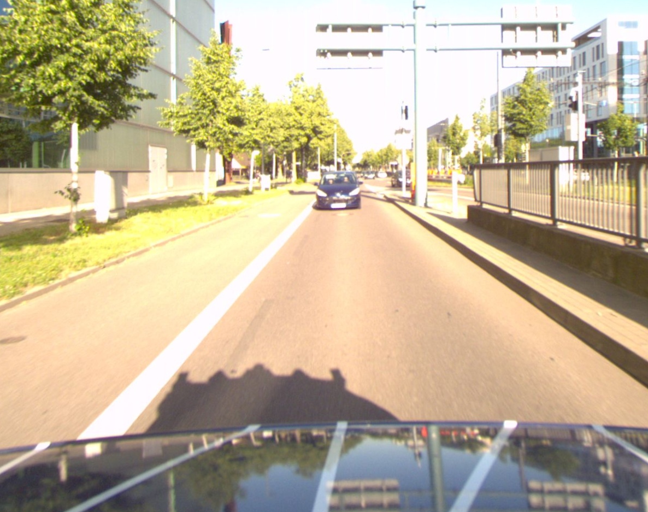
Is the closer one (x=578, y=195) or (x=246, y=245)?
(x=578, y=195)

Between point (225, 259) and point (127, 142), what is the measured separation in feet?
56.9

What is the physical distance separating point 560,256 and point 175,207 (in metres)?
15.8

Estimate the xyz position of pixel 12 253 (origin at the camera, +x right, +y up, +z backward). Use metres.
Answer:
(-5.82, 0.09, -9.68)

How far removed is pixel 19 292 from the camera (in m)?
6.92

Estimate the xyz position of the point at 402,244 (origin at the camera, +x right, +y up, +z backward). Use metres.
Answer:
(1.70, 0.27, -10.64)

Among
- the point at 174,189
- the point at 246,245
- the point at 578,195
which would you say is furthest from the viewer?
the point at 174,189

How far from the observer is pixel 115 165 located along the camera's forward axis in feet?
76.3

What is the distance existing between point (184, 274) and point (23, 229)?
7.13 m

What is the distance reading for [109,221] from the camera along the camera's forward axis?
45.4ft

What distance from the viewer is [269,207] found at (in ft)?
72.6

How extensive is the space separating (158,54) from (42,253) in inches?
179

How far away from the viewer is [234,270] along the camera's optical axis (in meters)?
8.67

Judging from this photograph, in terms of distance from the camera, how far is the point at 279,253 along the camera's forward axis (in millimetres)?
10181

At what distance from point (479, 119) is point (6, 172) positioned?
3210cm

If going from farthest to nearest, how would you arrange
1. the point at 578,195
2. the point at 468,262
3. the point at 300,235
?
the point at 300,235
the point at 468,262
the point at 578,195

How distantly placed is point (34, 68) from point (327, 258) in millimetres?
7022

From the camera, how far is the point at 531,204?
27.4 ft

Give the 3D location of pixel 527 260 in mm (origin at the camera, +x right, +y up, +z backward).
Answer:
(3241, -50, -7887)

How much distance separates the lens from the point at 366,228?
13.7 meters

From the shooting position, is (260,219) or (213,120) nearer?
(260,219)

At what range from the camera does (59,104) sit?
378 inches
